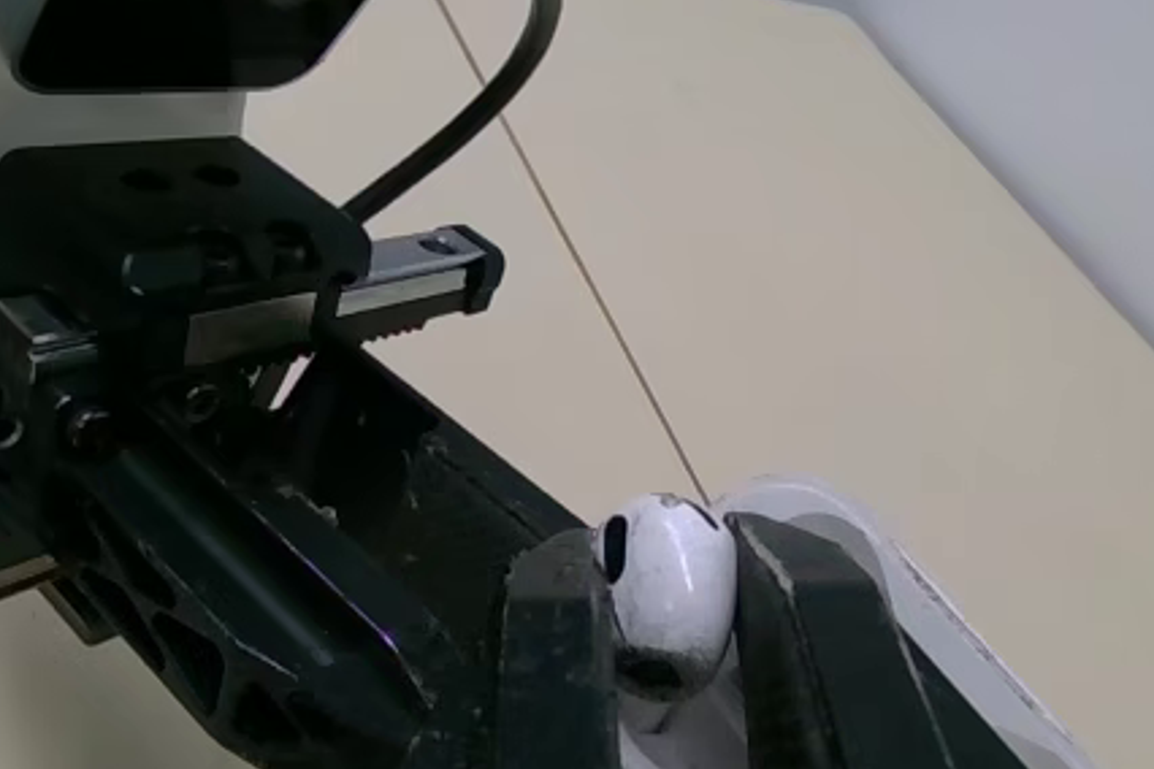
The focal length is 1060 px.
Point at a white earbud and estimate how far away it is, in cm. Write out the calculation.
Position in the image: (667, 559)
Endpoints: (654, 497), (693, 694)
Apparent size = √((693 − 654)² + (694 − 497)²) = 201 px
Physical size ≈ 1.8 cm
Depth = focal length × physical size / apparent size = 1060 × 1.8 / 201 = 9.5 cm
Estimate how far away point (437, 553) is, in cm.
13.1
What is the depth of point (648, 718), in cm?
9.4
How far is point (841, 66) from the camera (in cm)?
74.0
